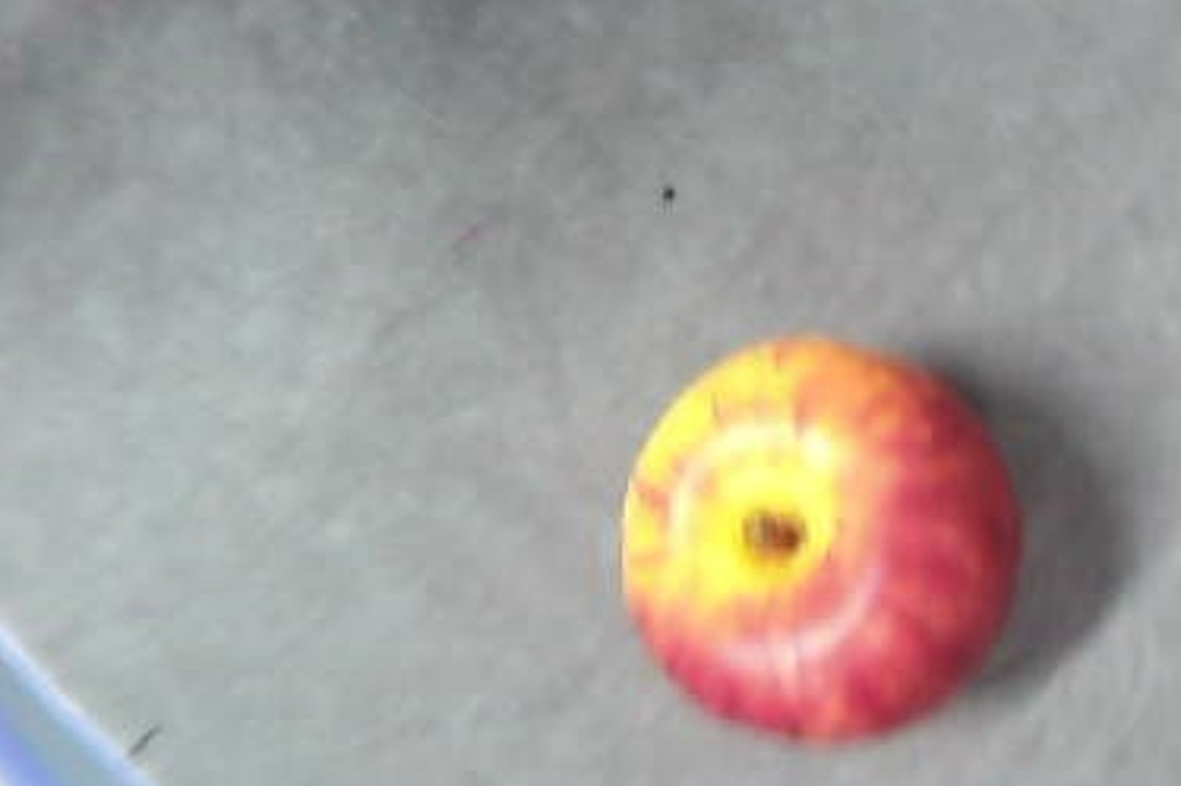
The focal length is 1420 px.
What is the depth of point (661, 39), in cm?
33.5
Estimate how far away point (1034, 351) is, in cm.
30.4
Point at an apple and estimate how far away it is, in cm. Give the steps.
Location: (819, 541)
Opposite edges: (630, 477), (1007, 603)
Size in pixels = √((1007 − 630)² + (603 − 477)²) = 397 px
Physical size ≈ 7.3 cm
Depth = focal length × physical size ÷ size in pixels = 1420 × 7.3 ÷ 397 = 26.1 cm
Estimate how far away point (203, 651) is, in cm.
33.7
